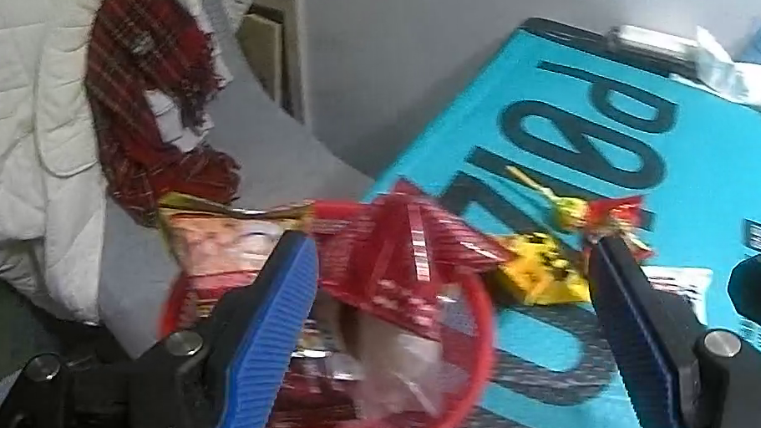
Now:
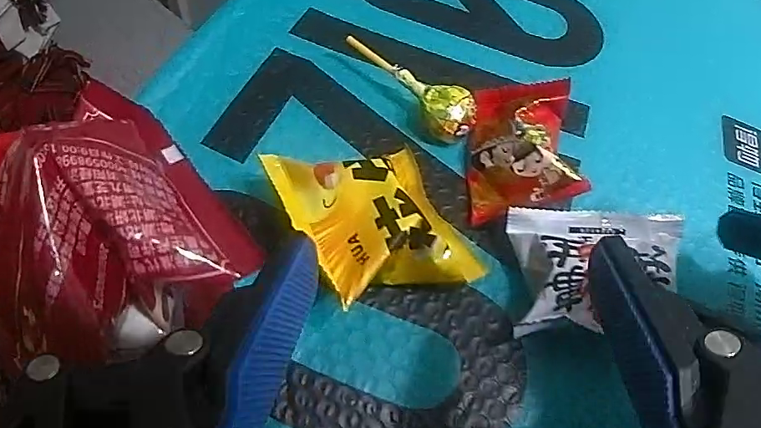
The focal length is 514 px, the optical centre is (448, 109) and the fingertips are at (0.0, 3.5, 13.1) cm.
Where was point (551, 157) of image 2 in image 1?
[632, 240]
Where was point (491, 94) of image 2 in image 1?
[596, 204]
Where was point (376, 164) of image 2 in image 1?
[537, 236]
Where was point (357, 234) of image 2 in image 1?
[529, 270]
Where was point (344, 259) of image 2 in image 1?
[525, 282]
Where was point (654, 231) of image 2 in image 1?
[691, 278]
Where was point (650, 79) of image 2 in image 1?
[697, 196]
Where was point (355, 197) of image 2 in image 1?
[529, 250]
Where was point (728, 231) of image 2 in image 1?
[738, 284]
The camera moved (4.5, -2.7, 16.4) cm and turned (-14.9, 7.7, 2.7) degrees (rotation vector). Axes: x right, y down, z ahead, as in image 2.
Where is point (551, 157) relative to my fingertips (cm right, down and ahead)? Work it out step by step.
Same point in image 1: (632, 240)
Lens distortion: too large to triangulate
Depth by eye ≈ 21.6 cm
Right of the camera = (x − centre x) × depth ÷ focal length = (551 − 448) × 21.6 ÷ 514 = 4.3 cm
Down from the camera = (y − centre y) × depth ÷ focal length = (157 − 109) × 21.6 ÷ 514 = 2.0 cm
Offset = (right, down, depth) − fingertips = (4.3, 2.0, 21.6) − (0.0, 3.5, 13.1) = (4.3, -1.5, 8.5) cm
Between the fingers? no
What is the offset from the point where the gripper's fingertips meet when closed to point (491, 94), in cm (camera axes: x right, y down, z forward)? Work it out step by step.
Same point in image 1: (596, 204)
Lens distortion: too large to triangulate
Depth by eye ≈ 26.1 cm
Right of the camera = (x − centre x) × depth ÷ focal length = (491 − 448) × 26.1 ÷ 514 = 2.2 cm
Down from the camera = (y − centre y) × depth ÷ focal length = (94 − 109) × 26.1 ÷ 514 = -0.8 cm
Offset = (right, down, depth) − fingertips = (2.2, -0.8, 26.1) − (0.0, 3.5, 13.1) = (2.2, -4.3, 13.0) cm
Between the fingers? no
